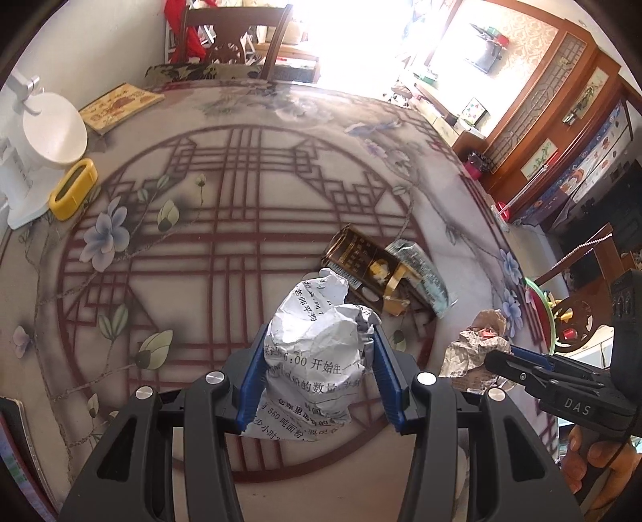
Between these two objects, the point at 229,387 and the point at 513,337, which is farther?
the point at 513,337

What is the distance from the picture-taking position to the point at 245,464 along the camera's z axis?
0.443ft

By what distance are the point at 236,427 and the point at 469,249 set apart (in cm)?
35.3

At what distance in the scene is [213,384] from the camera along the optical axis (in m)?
0.070

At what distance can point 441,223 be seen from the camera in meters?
0.315

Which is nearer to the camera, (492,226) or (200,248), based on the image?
(200,248)

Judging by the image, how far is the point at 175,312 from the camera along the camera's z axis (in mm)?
176

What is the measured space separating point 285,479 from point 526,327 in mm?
374

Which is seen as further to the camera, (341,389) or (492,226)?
(492,226)

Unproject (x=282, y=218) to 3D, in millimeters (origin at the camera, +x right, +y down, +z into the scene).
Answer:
(-39, -53, 247)

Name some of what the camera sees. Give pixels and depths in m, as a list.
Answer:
- white paper ball (317,361): 0.089 m

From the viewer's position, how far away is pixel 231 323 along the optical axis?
186mm

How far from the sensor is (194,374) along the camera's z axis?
0.520 ft

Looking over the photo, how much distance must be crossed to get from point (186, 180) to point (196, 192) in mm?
26

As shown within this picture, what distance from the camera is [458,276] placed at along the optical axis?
276mm

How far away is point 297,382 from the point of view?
90 mm

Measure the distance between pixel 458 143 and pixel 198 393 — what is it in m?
2.785

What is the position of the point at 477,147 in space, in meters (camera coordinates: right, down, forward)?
(1.667, -1.314, 2.006)
